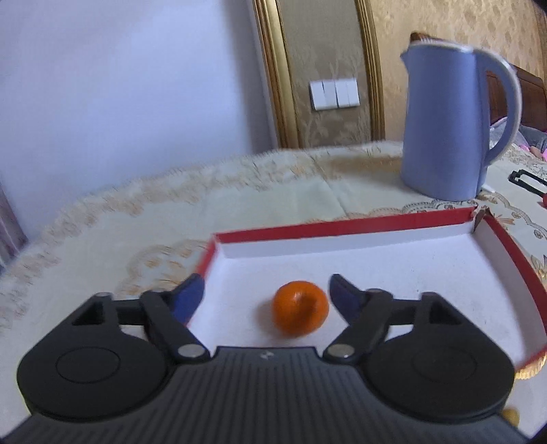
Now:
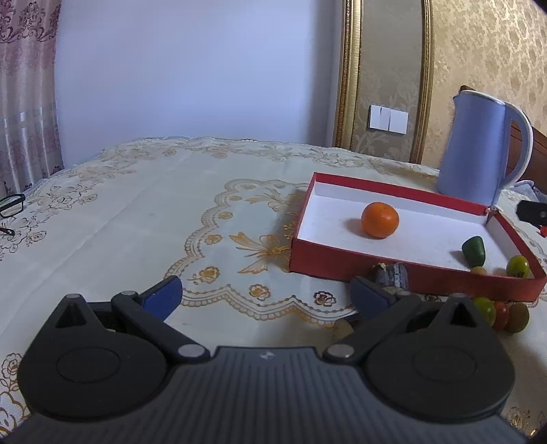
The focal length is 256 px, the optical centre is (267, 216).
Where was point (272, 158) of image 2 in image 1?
[190, 198]
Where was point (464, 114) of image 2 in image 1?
[420, 76]
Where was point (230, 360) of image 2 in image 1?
on the gripper
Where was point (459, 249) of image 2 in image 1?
hidden
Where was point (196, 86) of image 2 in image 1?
[117, 120]
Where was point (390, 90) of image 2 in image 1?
[328, 59]
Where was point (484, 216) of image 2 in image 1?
[470, 221]
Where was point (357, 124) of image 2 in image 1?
[300, 109]
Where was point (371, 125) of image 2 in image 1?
[316, 106]
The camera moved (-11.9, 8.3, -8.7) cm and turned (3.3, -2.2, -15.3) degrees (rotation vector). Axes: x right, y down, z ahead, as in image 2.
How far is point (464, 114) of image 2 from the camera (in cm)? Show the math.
Same point in image 1: (420, 76)
Lens distortion: too large to triangulate
Depth by eye ≈ 35.8 cm
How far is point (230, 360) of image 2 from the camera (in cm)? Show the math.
Same point in image 1: it moves with the camera, so can't triangulate
Depth by eye ≈ 5.8 cm
